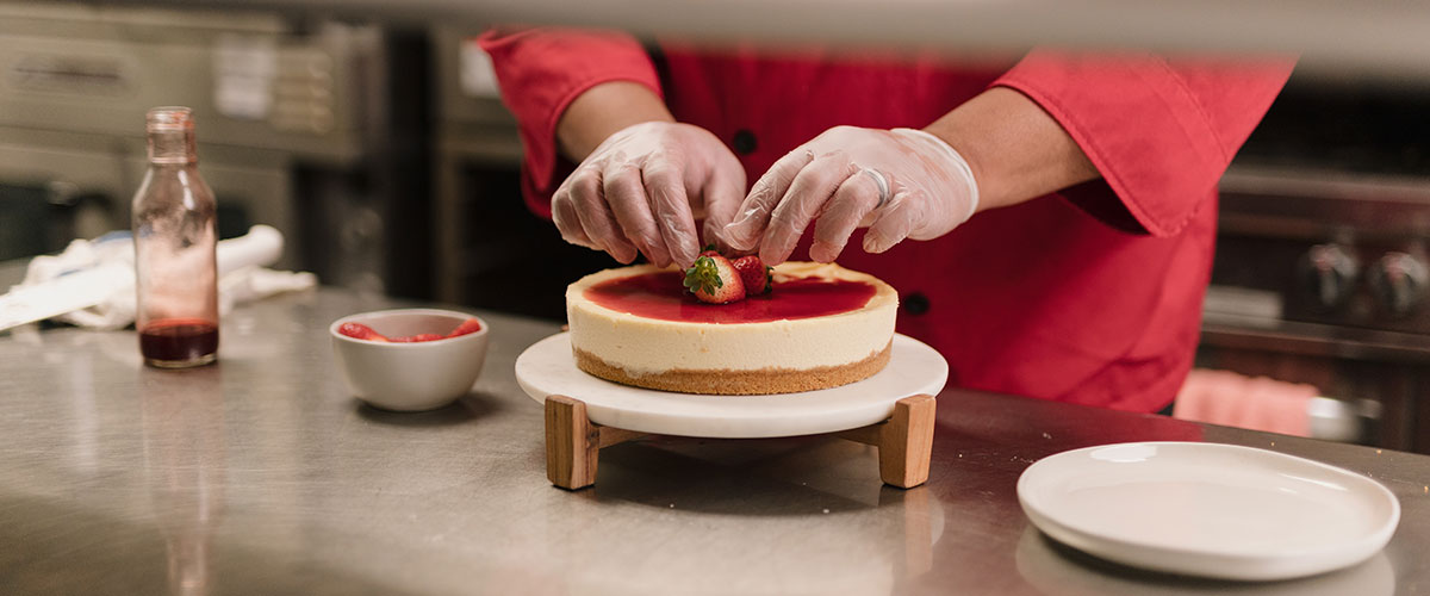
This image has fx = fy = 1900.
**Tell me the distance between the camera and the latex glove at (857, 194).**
1.120 m

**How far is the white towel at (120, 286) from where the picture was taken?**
1.414 m

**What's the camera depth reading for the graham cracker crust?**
1.099 m

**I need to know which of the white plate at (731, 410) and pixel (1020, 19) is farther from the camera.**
The white plate at (731, 410)

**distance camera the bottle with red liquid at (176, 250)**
1.311 m

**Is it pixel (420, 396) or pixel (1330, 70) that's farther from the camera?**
Pixel (420, 396)

